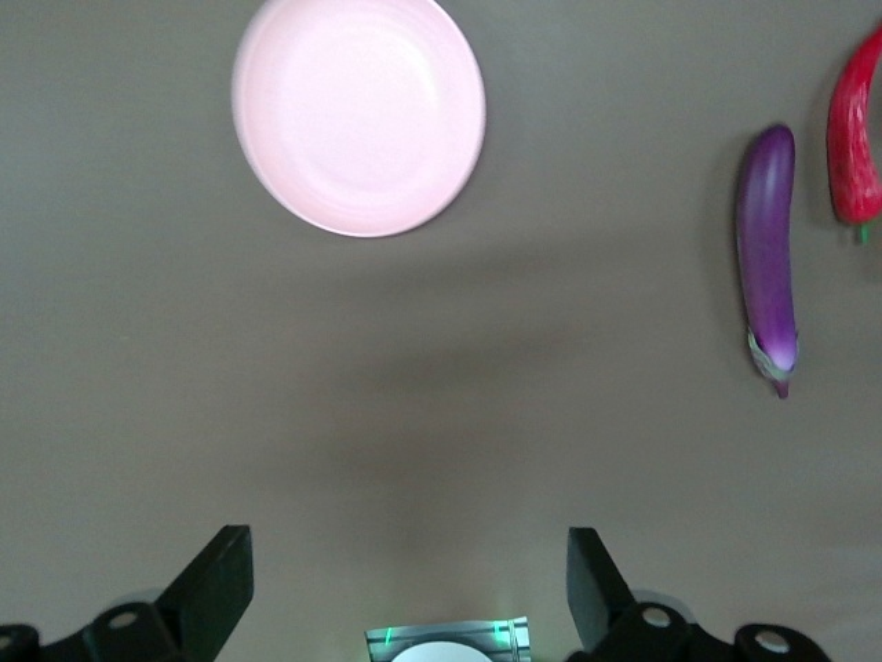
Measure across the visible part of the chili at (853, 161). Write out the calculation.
Actual size ≈ 13.7 cm
Endpoints: (853, 53), (853, 226)
Size in the image = 226 - 53 = 173 px
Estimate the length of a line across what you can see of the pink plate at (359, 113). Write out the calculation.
Actual size ≈ 20.1 cm
Endpoints: (233, 118), (485, 118)
Size in the image = 485 - 233 = 252 px
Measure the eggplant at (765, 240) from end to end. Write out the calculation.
Actual size ≈ 22.4 cm
Endpoints: (763, 130), (768, 380)
Size in the image = √((768 - 763)² + (380 - 130)²) = 250 px
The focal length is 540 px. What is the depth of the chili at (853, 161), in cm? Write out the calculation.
Distance from the camera = focal length · actual size / size in the image = 540 · 13.7 / 173 = 42.8 cm
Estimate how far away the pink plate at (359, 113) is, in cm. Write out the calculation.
Distance from the camera = focal length · actual size / size in the image = 540 · 20.1 / 252 = 43.1 cm
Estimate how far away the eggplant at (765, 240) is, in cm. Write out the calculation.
Distance from the camera = focal length · actual size / size in the image = 540 · 22.4 / 250 = 48.4 cm
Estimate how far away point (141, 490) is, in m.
0.549
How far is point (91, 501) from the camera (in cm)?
55.4
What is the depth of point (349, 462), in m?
0.536
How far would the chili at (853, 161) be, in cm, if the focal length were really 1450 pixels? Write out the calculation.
Distance from the camera = focal length · actual size / size in the image = 1450 · 13.7 / 173 = 114.8 cm
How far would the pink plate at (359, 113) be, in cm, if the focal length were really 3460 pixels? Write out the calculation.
Distance from the camera = focal length · actual size / size in the image = 3460 · 20.1 / 252 = 276.0 cm
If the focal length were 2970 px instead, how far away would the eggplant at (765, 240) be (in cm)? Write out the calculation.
Distance from the camera = focal length · actual size / size in the image = 2970 · 22.4 / 250 = 266.1 cm
